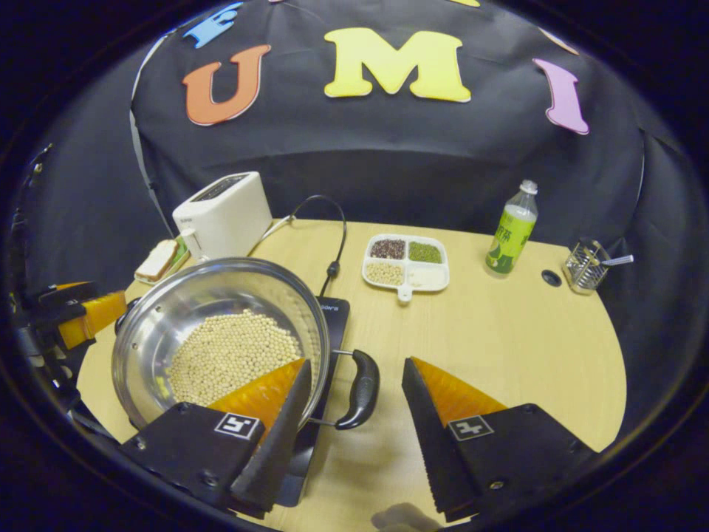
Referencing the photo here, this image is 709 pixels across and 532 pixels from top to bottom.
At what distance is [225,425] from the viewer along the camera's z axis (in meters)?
0.058

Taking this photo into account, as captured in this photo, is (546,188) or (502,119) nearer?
(502,119)

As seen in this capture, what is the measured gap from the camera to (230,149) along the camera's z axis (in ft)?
1.784

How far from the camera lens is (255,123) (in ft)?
1.611

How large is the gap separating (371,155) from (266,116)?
0.308m

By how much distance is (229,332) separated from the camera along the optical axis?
249 mm

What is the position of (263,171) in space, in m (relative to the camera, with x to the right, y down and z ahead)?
(-0.259, -0.305, 0.593)

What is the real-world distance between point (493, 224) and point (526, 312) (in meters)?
0.372

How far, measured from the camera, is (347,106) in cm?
45.2

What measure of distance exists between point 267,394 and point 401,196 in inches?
23.79

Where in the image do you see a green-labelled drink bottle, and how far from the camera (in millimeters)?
(511, 230), 337 millimeters

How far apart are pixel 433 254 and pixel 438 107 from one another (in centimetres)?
40.7

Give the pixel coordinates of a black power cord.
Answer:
[334, 268]

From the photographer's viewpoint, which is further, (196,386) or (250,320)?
(250,320)

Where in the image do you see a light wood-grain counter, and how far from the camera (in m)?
[511,348], 0.284 m

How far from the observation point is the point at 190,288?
0.252 metres

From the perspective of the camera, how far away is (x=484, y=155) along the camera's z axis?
0.477m

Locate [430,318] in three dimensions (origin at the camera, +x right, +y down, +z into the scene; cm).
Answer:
(11.9, 9.2, 34.9)

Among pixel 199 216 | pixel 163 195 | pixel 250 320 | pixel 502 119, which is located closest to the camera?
pixel 250 320

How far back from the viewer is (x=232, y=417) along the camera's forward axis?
64 millimetres

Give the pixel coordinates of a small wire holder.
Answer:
[583,265]
